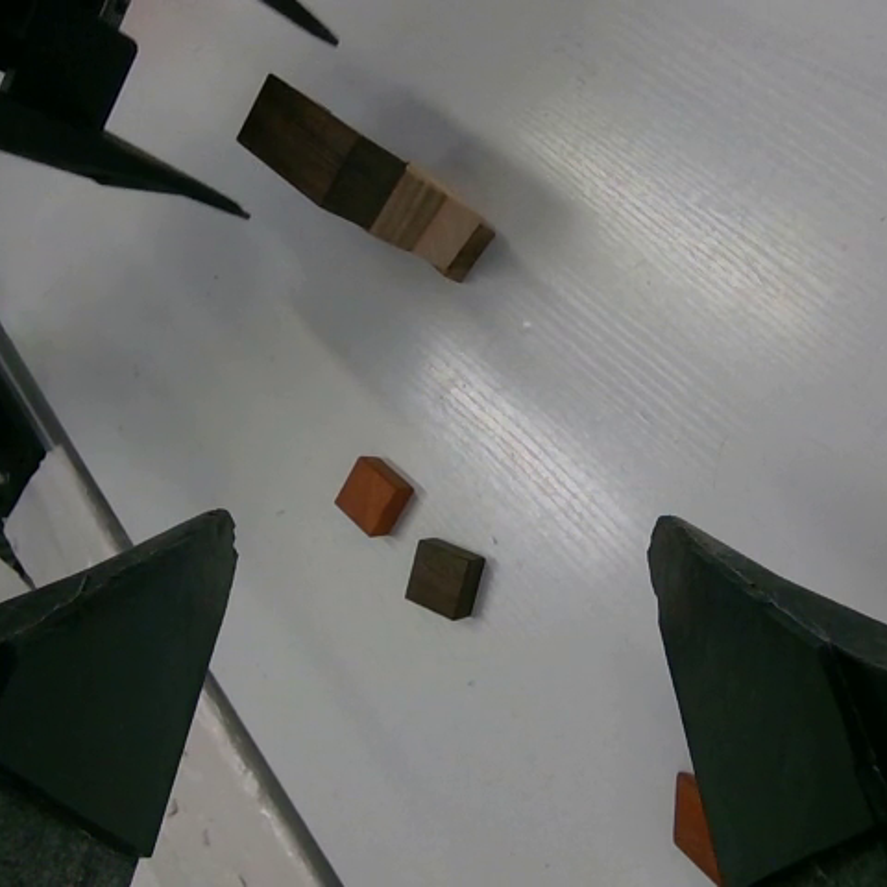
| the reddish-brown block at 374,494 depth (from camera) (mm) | 357 |
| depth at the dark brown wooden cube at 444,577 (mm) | 334 |
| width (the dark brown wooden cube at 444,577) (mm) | 32 |
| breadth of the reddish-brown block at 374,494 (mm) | 32 |
